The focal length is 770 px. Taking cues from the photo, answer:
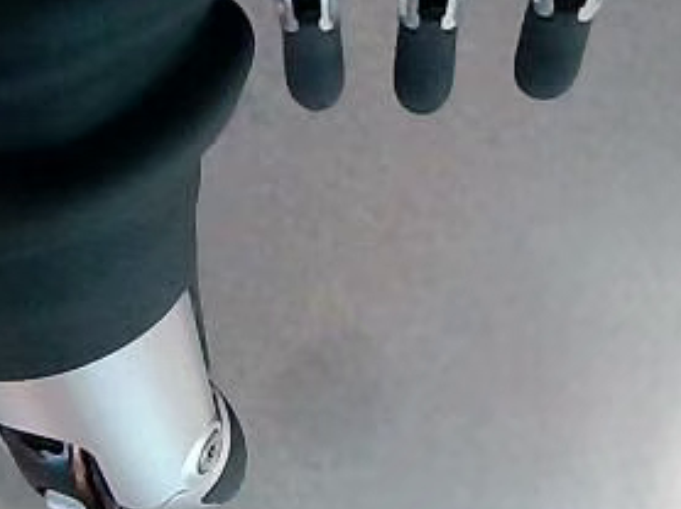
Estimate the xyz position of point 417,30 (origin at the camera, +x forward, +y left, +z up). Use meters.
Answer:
(0.180, -0.018, 0.052)

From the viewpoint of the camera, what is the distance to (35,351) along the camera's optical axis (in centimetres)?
9.6

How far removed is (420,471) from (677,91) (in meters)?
0.364

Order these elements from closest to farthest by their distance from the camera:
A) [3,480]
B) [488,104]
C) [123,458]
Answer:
1. [123,458]
2. [3,480]
3. [488,104]

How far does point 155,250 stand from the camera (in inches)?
3.56

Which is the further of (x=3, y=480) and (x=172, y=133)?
(x=3, y=480)

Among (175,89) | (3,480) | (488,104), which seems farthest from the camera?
(488,104)

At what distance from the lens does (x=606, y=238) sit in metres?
0.622

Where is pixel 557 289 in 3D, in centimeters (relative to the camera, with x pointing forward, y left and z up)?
(61.6, -17.2, -2.8)

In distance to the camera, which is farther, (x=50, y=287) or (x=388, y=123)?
(x=388, y=123)

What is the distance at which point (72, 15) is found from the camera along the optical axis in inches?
2.45

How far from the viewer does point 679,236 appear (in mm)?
641

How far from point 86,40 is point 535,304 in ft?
1.896

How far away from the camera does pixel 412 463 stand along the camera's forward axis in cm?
60.2

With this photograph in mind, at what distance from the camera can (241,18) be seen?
87 mm

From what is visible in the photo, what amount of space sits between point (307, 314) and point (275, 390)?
0.197 ft

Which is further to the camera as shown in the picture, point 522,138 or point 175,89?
point 522,138

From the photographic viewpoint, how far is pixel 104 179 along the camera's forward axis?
7.5 cm

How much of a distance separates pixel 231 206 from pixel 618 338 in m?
0.339

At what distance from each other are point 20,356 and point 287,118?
451mm

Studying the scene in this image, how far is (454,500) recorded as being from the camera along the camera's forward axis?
2.024 feet

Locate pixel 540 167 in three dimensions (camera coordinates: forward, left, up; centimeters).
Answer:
(59.5, -15.3, 6.7)

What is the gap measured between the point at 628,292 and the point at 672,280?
0.141 feet
